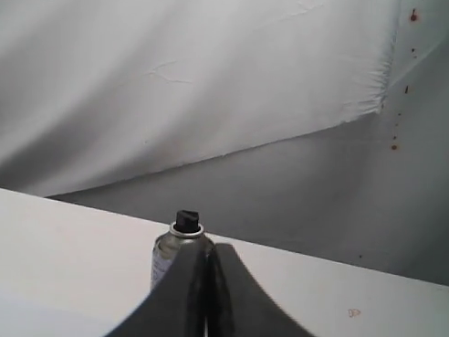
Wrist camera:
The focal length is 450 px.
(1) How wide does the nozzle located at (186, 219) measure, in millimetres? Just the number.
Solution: 22
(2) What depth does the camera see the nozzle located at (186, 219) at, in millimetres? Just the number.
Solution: 412
